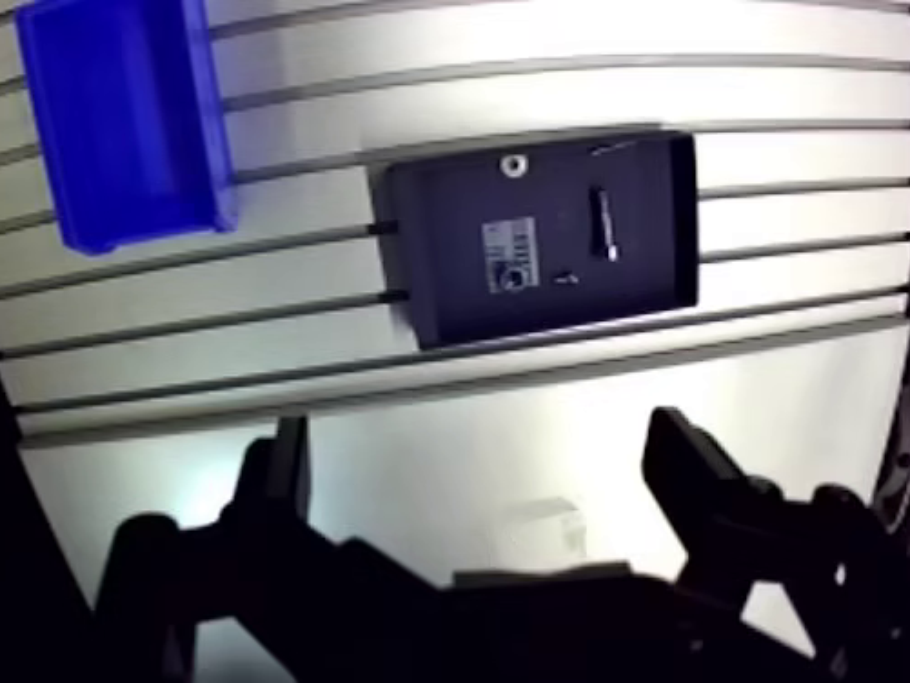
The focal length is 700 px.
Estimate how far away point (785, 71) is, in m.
0.418
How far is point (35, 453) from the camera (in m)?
0.527
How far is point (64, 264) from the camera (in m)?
0.476
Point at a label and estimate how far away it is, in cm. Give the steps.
Pixel: (507, 235)
Endpoints: (507, 221), (515, 291)
Apparent span = √((515 − 507)² + (291 − 221)²) = 70 px
True span ≈ 4.9 cm
Distance = focal length × true span ÷ apparent span = 700 × 4.9 ÷ 70 = 49.0 cm
